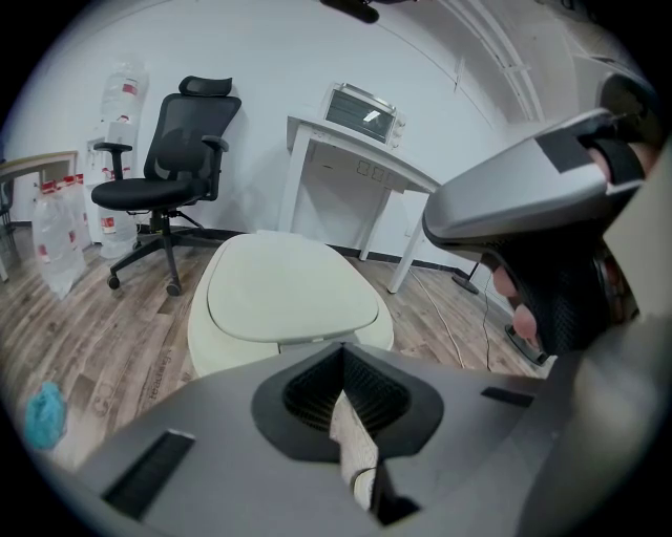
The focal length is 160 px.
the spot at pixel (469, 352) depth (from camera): 71 centimeters
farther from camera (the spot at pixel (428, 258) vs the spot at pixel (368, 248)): The spot at pixel (428, 258)
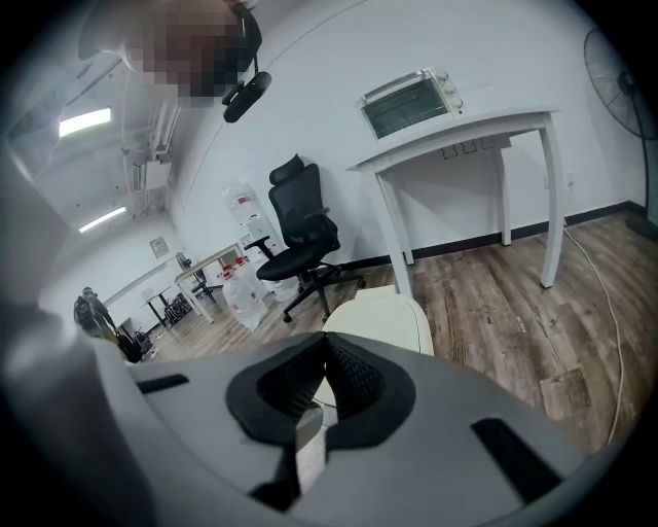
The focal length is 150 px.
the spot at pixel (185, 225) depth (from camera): 312 centimeters
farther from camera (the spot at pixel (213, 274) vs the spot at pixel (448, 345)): The spot at pixel (213, 274)
